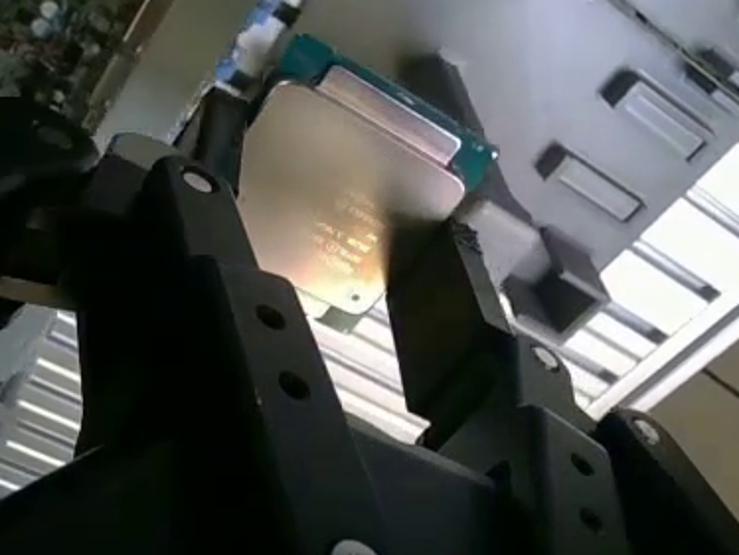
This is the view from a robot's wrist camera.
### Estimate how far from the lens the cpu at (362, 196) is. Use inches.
5.6 in.

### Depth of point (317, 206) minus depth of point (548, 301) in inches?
-11.4 in.

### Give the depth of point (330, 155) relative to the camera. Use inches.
5.4 in.

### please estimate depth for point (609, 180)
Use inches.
15.7 in.

